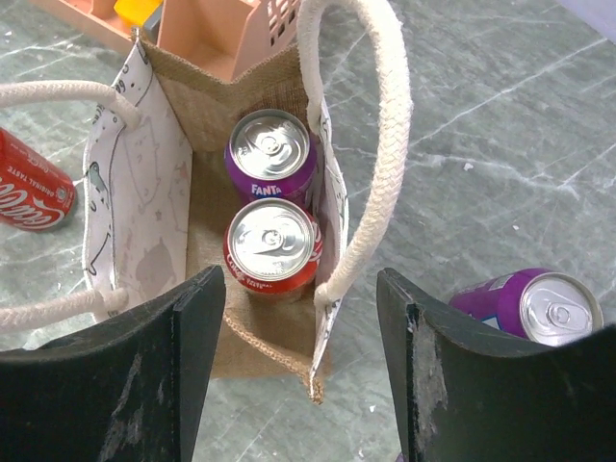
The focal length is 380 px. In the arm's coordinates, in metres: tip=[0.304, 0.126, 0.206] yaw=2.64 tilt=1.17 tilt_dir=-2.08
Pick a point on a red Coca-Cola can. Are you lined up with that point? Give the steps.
Red Coca-Cola can: pixel (272, 241)
Spot straight below the gripper: (303, 309)
Error right in the picture ≈ -0.021 m
Error up in the picture ≈ 0.033 m
Picture right, in the arm's axes = (cos(yaw), sin(yaw)) = (cos(2.64), sin(2.64)) = (-0.877, 0.481)
Picture up, in the arm's axes = (-sin(yaw), cos(yaw)) = (-0.481, -0.877)
Move = error right * picture right + error up * picture up = -0.021 * (-0.877, 0.481) + 0.033 * (-0.481, -0.877) = (0.003, -0.039) m
New position = tip + move = (0.304, 0.126) + (0.003, -0.039) = (0.307, 0.087) m
Length of the move = sqrt(0.003^2 + (-0.039)^2) = 0.039 m
Lined up (within 0.02 m)? 0.039 >= 0.02, so no
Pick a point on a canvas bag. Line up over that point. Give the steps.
Canvas bag: pixel (152, 233)
Spot straight below the gripper: (303, 309)
Error right in the picture ≈ -0.117 m
Error up in the picture ≈ 0.051 m
Picture right, in the arm's axes = (cos(yaw), sin(yaw)) = (cos(2.64), sin(2.64)) = (-0.877, 0.481)
Picture up, in the arm's axes = (-sin(yaw), cos(yaw)) = (-0.481, -0.877)
Move = error right * picture right + error up * picture up = -0.117 * (-0.877, 0.481) + 0.051 * (-0.481, -0.877) = (0.078, -0.101) m
New position = tip + move = (0.304, 0.126) + (0.078, -0.101) = (0.382, 0.025) m
Length of the move = sqrt(0.078^2 + (-0.101)^2) = 0.128 m
Lined up before the move (within 0.02 m)? 0.128 >= 0.02, so no
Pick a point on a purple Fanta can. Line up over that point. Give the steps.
Purple Fanta can: pixel (270, 153)
Spot straight below the gripper: (303, 309)
Error right in the picture ≈ -0.025 m
Error up in the picture ≈ 0.093 m
Picture right, in the arm's axes = (cos(yaw), sin(yaw)) = (cos(2.64), sin(2.64)) = (-0.877, 0.481)
Picture up, in the arm's axes = (-sin(yaw), cos(yaw)) = (-0.481, -0.877)
Move = error right * picture right + error up * picture up = -0.025 * (-0.877, 0.481) + 0.093 * (-0.481, -0.877) = (-0.023, -0.094) m
New position = tip + move = (0.304, 0.126) + (-0.023, -0.094) = (0.281, 0.032) m
Length of the move = sqrt((-0.023)^2 + (-0.094)^2) = 0.097 m
Lined up before the move (within 0.02 m)? 0.097 >= 0.02, so no
